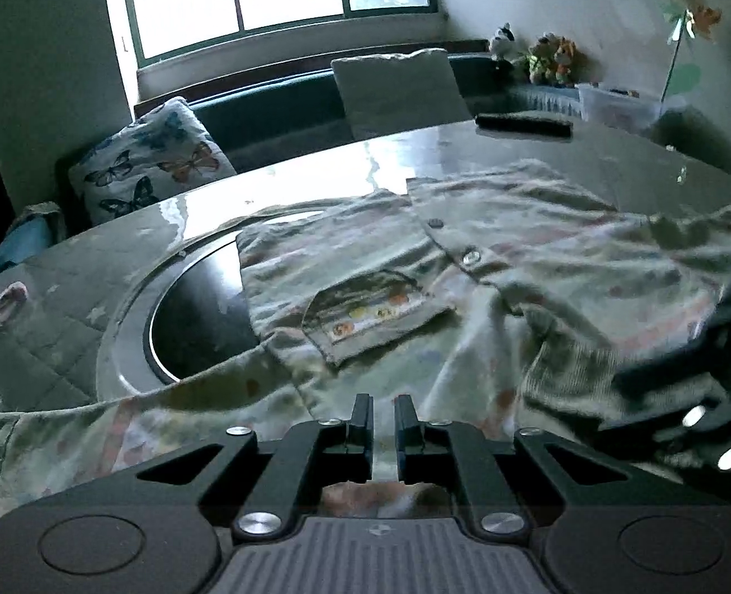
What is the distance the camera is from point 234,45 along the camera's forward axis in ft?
6.816

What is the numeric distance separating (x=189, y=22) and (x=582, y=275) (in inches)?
108.18

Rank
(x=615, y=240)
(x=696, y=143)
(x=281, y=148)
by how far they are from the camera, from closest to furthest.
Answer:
(x=615, y=240), (x=696, y=143), (x=281, y=148)

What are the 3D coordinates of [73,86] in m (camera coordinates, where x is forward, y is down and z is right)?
(1.376, -0.965, -1.353)

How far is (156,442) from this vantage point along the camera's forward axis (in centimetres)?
19.1

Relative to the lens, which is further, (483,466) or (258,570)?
(483,466)

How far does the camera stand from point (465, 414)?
0.174m

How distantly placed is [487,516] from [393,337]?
175mm

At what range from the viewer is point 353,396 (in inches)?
8.01

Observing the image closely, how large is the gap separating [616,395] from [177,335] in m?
0.279

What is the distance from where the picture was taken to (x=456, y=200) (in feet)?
1.236

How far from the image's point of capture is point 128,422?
0.204 metres

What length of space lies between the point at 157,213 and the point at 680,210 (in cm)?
63.1

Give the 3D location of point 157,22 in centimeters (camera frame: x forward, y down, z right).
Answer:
(192.2, -170.3, -131.0)

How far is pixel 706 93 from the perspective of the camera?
40.66 inches

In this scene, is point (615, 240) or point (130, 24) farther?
point (130, 24)

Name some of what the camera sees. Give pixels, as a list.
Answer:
- printed band [379, 316]

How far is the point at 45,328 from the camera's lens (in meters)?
0.314
